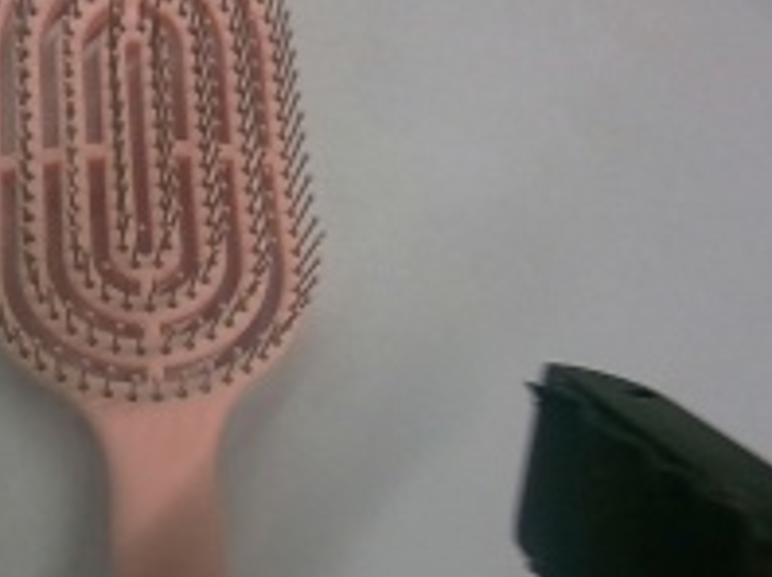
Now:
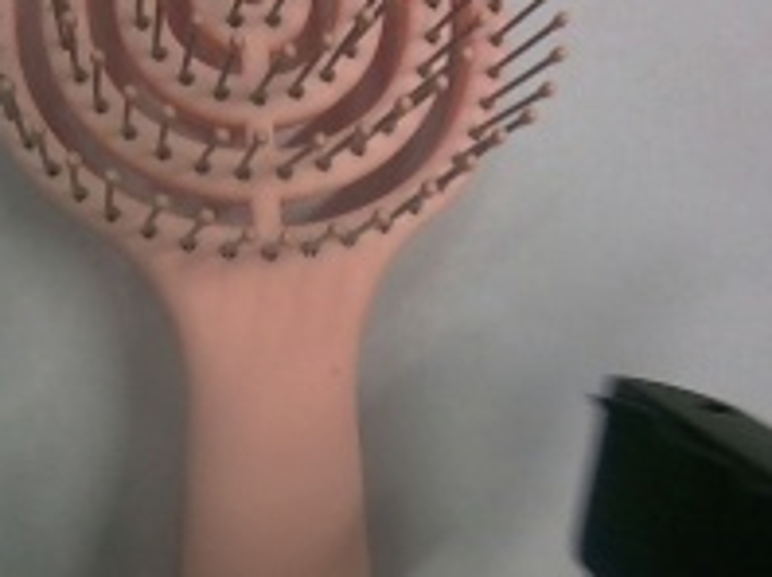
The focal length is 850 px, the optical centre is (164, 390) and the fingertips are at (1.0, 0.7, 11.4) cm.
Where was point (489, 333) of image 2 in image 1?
[317, 454]
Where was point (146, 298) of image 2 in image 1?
[83, 433]
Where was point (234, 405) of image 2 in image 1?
[138, 490]
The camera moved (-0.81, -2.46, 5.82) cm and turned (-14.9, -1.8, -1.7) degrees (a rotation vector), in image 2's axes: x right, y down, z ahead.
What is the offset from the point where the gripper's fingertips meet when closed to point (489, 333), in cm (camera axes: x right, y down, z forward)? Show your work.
Match in image 1: (317, 454)
Lens distortion: small
Without the rotation = (317, 454) rotated by (14.9, 1.8, 1.7) degrees = (349, 236)
Disparity in x = 349 - 489 = -140 px
Pixels from centre = 349 - 164 = 185 px
Depth = (focal length * move right - pixels from centre * move ahead) / disparity = (850 * (-0.81) - 185 * 5.82) / (-140) = (-688.5 - 1076.7) / (-140) = -1765.2 / (-140) = 12.6 cm
Right of the camera = (x - centre x) * depth / focal length = (489 - 164) * 12.6 / 850 = 4.8 cm
Down from the camera = (y - centre y) * depth / focal length = (333 - 390) * 12.6 / 850 = -0.8 cm
Offset = (right, down, depth) - fingertips = (4.8, -0.8, 12.6) - (1.0, 0.7, 11.4) = (3.8, -1.5, 1.2) cm
Would closing now pinch that exact spot? no
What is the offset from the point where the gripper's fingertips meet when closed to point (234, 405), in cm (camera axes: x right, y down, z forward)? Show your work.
Match in image 1: (138, 490)
Lens distortion: small
Without the rotation = (138, 490) rotated by (14.9, 1.8, 1.7) degrees = (165, 267)
Disparity in y = 267 - 405 = -138 px
Pixels from centre = 267 - 390 = -123 px
Depth = (focal length * move down - pixels from centre * move ahead) / disparity = (850 * (-2.46) - (-123) * 5.82) / (-138) = (-2091 - (-715.86)) / (-138) = -1375.14 / (-138) = 10.0 cm
Right of the camera = (x - centre x) * depth / focal length = (234 - 164) * 10.0 / 850 = 0.8 cm
Down from the camera = (y - centre y) * depth / focal length = (405 - 390) * 10.0 / 850 = 0.2 cm
Offset = (right, down, depth) - fingertips = (0.8, 0.2, 10.0) - (1.0, 0.7, 11.4) = (-0.2, -0.5, -1.4) cm
Would closing now pinch that exact spot? yes
